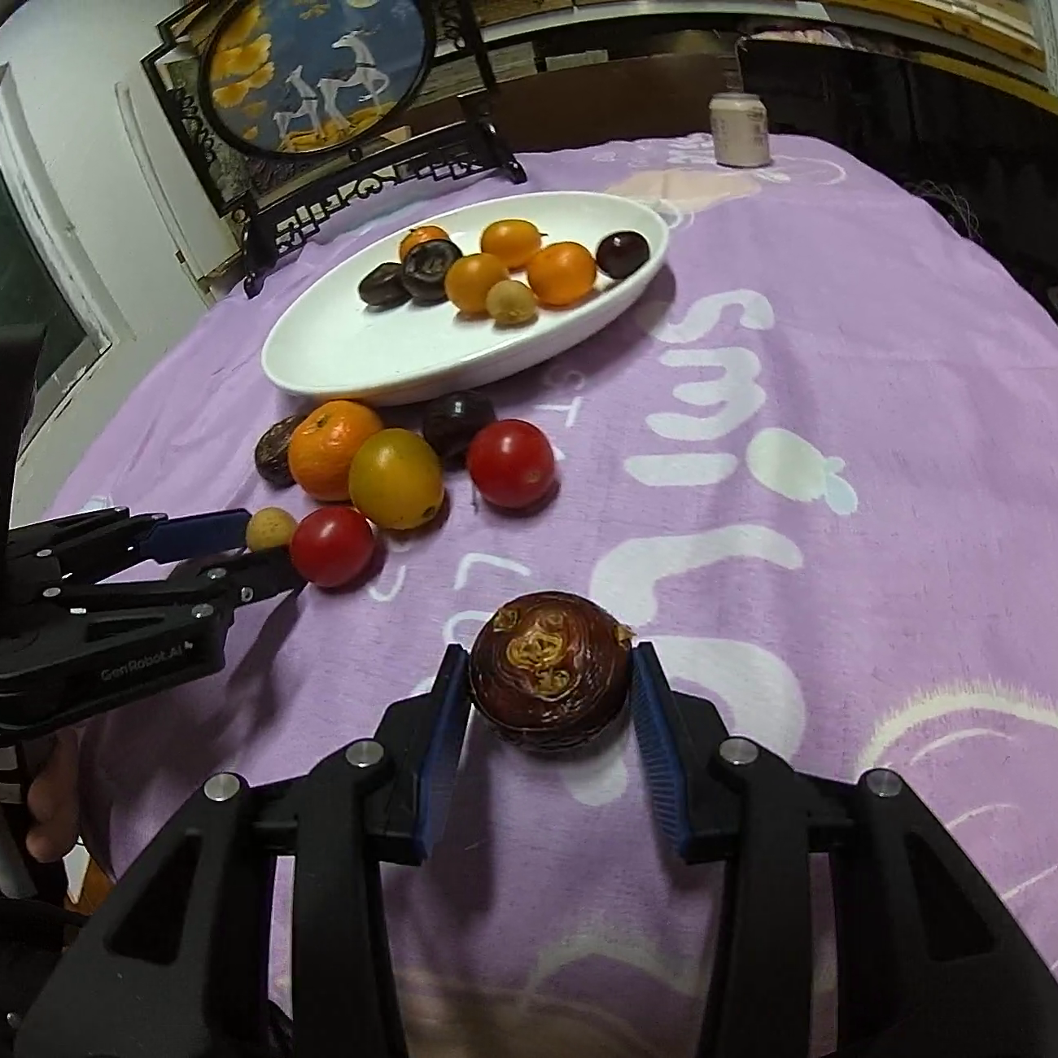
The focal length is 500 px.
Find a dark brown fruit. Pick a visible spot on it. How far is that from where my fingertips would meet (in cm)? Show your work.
Where the fingertips would meet: pixel (558, 669), depth ≈ 12.9 cm
Dark brown fruit: pixel (549, 662), depth ≈ 10.7 cm
Ahead = object depth - fingertip depth = 10.7 - 12.9 = -2.2 cm
Right of the fingertips ≈ -0.2 cm
Down from the fingertips ≈ -0.8 cm
Distance = √(ahead² + right² + down²) = √((-2.2)² + (-0.2)² + (-0.8)²) = 2.3 cm
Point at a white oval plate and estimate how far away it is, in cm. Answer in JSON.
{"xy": [332, 347], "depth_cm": 28.9}
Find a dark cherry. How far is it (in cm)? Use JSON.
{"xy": [622, 251], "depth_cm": 22.6}
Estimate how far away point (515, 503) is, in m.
0.170
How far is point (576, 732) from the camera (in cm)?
10.3
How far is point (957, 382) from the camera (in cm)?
16.5
